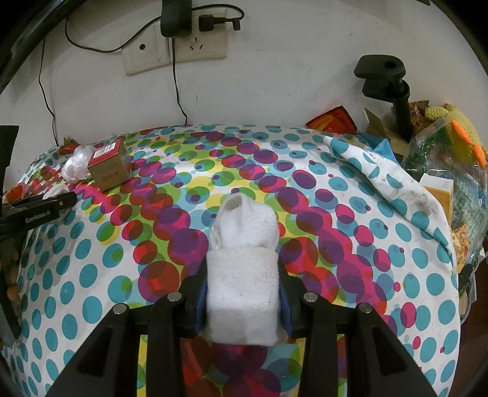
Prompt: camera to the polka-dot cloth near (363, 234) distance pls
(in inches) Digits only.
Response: 5.7

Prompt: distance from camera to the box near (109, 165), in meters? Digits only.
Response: 0.172

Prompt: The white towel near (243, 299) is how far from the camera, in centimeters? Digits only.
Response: 7.8

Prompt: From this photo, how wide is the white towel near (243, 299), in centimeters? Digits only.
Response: 3.5

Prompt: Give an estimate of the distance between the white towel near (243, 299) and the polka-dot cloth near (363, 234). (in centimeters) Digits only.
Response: 13.3

